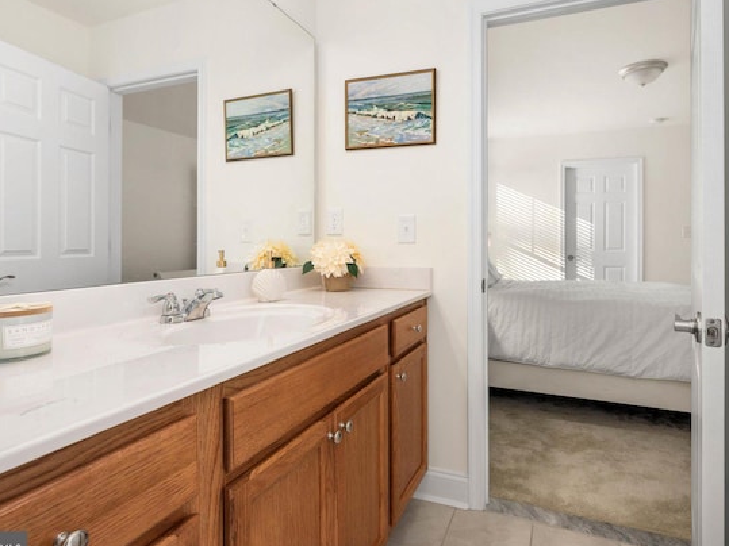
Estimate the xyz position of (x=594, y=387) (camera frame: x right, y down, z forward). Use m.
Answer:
(1.44, 0.72, 2.84)

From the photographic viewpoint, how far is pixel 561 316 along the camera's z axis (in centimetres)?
289

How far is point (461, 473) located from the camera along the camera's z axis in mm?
1899

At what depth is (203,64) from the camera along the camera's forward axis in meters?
1.48

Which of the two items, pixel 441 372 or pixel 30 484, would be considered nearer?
pixel 30 484

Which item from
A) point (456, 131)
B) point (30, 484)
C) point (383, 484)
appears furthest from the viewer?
point (456, 131)

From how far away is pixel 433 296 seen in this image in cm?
194

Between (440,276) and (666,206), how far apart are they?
4863mm

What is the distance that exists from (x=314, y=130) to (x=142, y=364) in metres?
1.60

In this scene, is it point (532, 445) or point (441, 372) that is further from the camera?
point (532, 445)

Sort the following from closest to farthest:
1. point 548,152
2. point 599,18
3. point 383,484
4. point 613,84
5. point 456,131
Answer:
point 383,484
point 456,131
point 599,18
point 613,84
point 548,152

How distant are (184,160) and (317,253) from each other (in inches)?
25.5

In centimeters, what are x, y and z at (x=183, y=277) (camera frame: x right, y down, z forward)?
(-56, 1, 141)

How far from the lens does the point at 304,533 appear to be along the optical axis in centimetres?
95

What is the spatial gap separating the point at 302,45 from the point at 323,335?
1566mm

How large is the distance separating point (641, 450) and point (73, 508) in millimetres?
2658

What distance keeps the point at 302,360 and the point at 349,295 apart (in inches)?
33.0

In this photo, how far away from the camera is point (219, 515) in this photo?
72 centimetres

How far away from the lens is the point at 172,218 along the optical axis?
1.39 m

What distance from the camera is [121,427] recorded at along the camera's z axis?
55 centimetres

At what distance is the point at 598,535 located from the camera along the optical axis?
168 centimetres

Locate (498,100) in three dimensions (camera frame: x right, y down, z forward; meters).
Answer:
(1.34, -1.73, 4.55)
